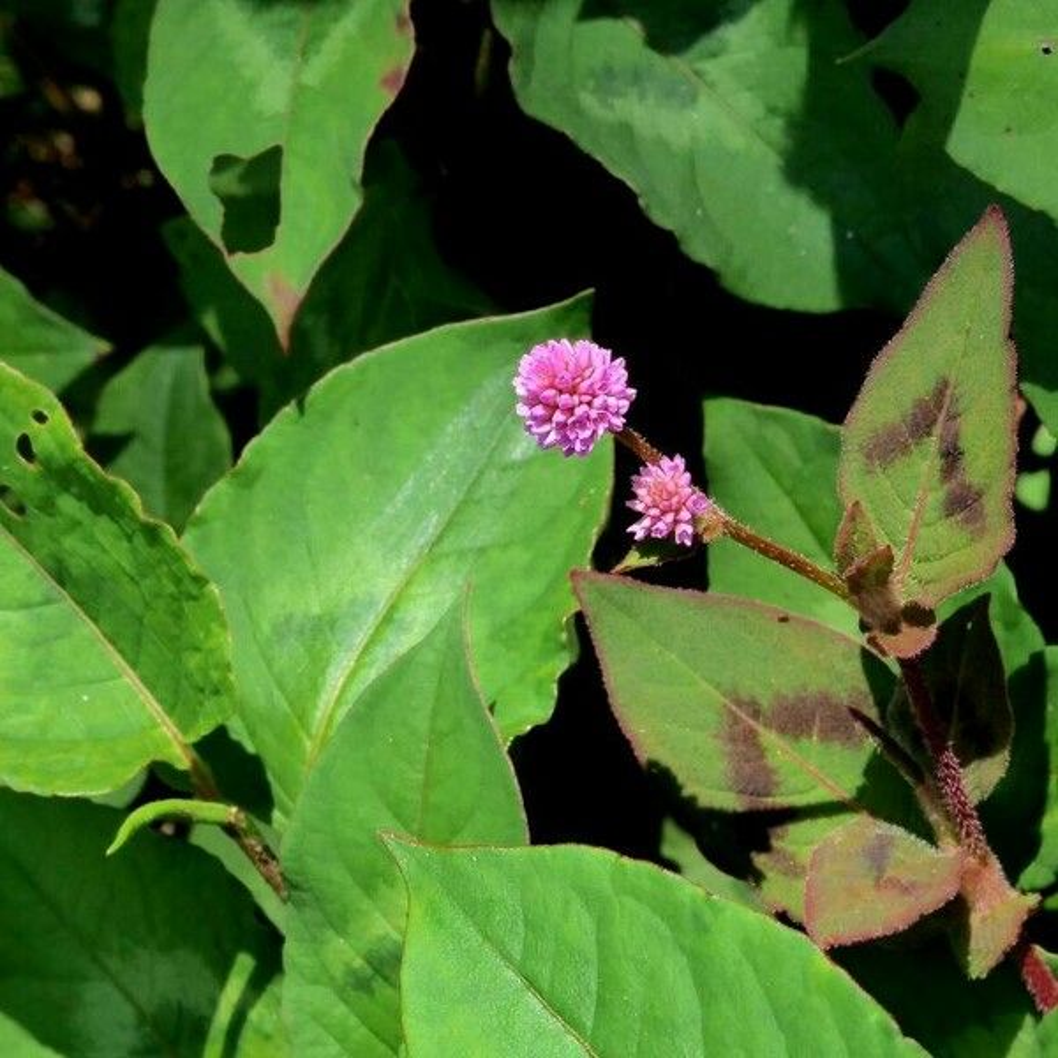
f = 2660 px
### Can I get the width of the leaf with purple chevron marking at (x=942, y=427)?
1.3 centimetres

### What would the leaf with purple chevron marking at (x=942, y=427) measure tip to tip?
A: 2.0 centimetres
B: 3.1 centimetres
B: 3.1 centimetres

